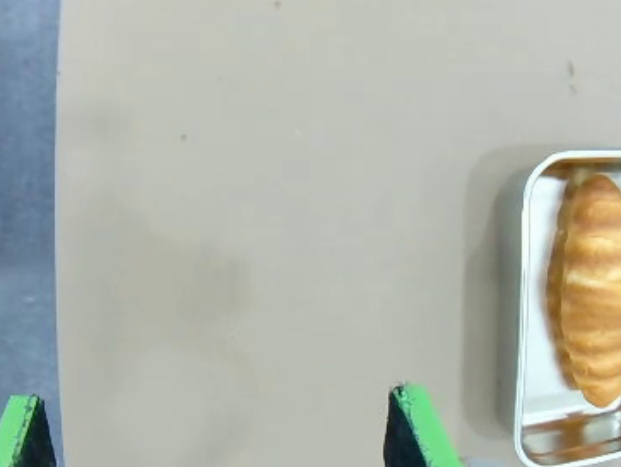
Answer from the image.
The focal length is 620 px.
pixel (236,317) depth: 36 cm.
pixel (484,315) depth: 38 cm.
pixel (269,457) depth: 37 cm.
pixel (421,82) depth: 36 cm.
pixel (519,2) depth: 36 cm.
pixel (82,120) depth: 34 cm.
